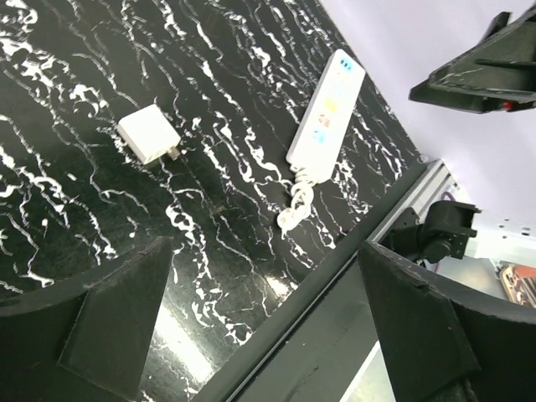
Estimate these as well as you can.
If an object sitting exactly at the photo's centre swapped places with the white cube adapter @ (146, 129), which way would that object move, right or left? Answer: Left
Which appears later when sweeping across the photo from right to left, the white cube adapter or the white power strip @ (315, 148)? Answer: The white cube adapter
